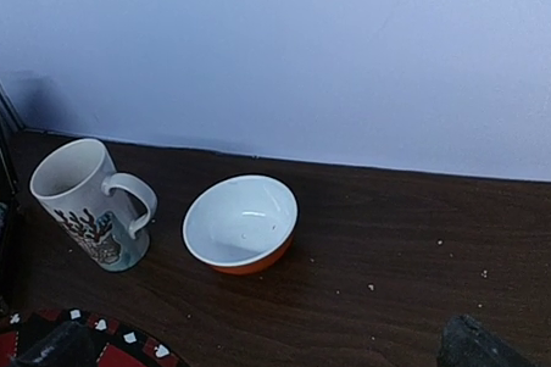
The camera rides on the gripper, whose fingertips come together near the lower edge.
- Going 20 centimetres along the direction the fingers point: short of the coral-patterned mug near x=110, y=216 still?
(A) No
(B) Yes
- B
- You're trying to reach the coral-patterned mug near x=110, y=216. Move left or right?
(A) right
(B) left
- B
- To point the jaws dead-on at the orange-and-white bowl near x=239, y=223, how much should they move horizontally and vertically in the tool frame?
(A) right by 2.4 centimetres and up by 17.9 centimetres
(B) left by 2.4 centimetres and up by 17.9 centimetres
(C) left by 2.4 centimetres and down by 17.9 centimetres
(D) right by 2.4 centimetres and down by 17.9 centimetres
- C
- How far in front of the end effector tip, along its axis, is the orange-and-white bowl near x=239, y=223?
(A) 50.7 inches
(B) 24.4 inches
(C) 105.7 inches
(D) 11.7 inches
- D
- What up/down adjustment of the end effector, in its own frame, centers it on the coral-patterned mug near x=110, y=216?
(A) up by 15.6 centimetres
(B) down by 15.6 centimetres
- B
